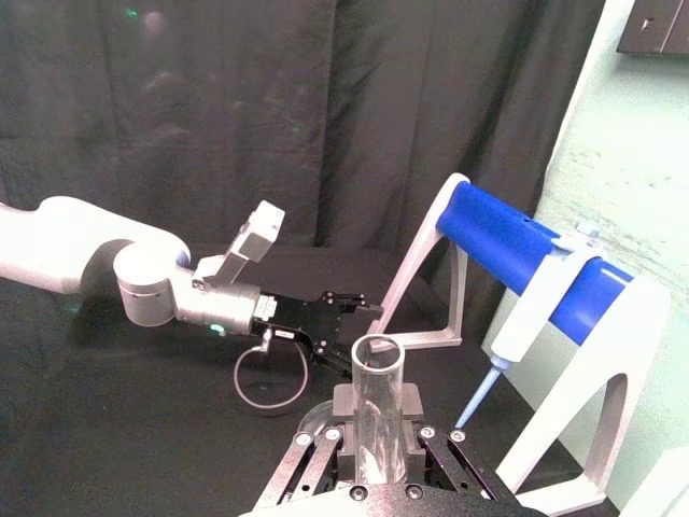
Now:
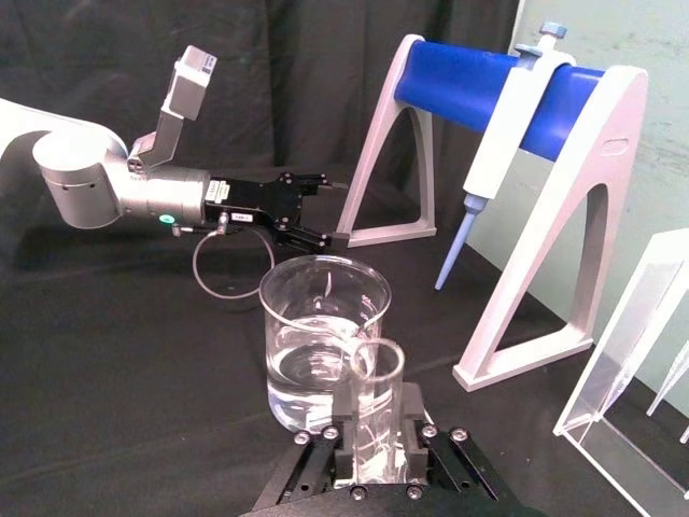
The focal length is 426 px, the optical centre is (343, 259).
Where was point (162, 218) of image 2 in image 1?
[212, 326]
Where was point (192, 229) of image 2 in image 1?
[236, 334]
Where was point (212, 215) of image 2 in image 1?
[258, 329]
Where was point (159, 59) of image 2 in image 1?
[225, 146]
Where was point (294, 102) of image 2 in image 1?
[340, 192]
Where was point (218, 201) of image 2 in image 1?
[265, 319]
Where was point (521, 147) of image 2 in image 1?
[550, 320]
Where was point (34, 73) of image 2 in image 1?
[115, 151]
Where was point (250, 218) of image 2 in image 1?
[291, 335]
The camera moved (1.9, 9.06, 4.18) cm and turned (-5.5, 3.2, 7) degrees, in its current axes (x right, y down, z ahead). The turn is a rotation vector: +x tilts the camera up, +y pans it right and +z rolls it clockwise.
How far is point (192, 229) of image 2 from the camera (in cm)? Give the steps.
Match in image 1: (236, 334)
Lens distortion: small
Without the rotation = (236, 334) rotated by (5.5, -3.2, -7) degrees = (220, 307)
Disparity in y = 307 - 229 = 78 px
Pixels from centre = 307 - 259 = 48 px
Depth = (focal length * move down - pixels from centre * move ahead) / disparity = (426 * 9.06 - 48 * 4.18) / 78 = (3859.56 - 200.64) / 78 = 3658.92 / 78 = 46.9 cm
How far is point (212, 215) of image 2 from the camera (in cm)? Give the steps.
Match in image 1: (258, 329)
Lens distortion: small
Without the rotation = (258, 329) rotated by (5.5, -3.2, -7) degrees = (241, 299)
Disparity in y = 299 - 215 = 84 px
Pixels from centre = 299 - 259 = 40 px
Depth = (focal length * move down - pixels from centre * move ahead) / disparity = (426 * 9.06 - 40 * 4.18) / 84 = (3859.56 - 167.2) / 84 = 3692.36 / 84 = 44.0 cm
